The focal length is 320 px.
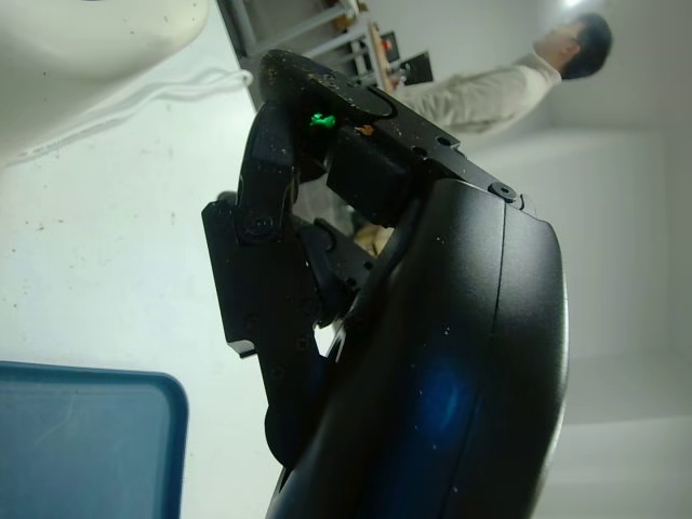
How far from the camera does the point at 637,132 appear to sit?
256.6cm

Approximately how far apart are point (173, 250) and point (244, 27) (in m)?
1.64

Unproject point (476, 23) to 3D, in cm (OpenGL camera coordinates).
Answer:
(116.6, 190.1, -265.0)

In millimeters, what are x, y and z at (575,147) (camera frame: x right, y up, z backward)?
(2111, 933, -2822)

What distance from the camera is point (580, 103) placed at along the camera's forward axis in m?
2.69

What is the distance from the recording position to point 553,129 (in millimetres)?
2841

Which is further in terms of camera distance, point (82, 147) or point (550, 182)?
point (550, 182)

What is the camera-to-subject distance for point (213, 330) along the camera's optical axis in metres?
0.32

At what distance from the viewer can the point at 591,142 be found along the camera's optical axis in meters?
2.75

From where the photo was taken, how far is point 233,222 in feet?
0.27

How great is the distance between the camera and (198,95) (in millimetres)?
362

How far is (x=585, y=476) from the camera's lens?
3341 millimetres

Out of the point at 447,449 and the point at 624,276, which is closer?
the point at 447,449

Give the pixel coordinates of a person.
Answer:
(507, 82)

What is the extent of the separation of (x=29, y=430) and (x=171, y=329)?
0.11 metres

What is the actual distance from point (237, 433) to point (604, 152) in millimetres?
3568

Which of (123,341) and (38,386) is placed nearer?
(38,386)

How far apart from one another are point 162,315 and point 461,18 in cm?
333.5
